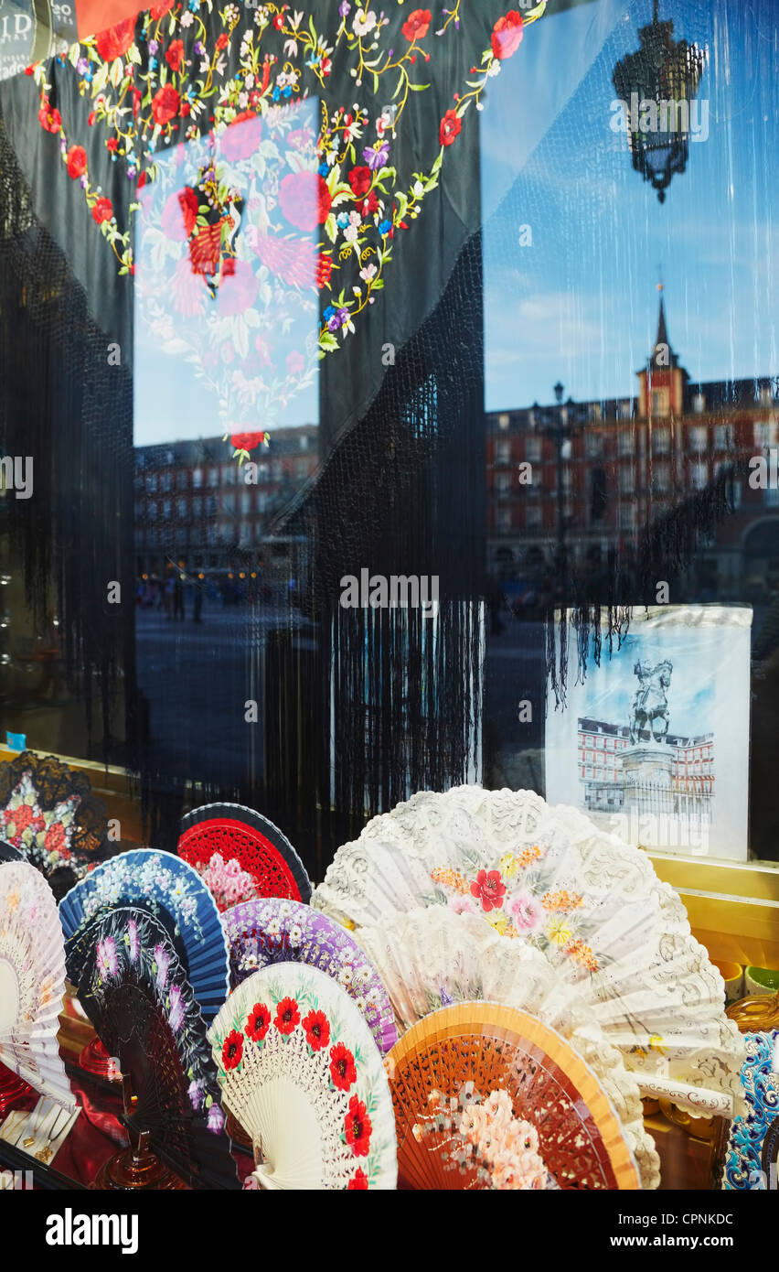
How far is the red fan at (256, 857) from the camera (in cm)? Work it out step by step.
Opposite edges: (180, 857), (299, 857)
True size: about 26.0 cm
Size in the image = 299 - 180 = 119 px
Focal length: about 900 px
Distance from the camera = focal length * true size / size in the image = 900 * 26.0 / 119 = 196.6 cm
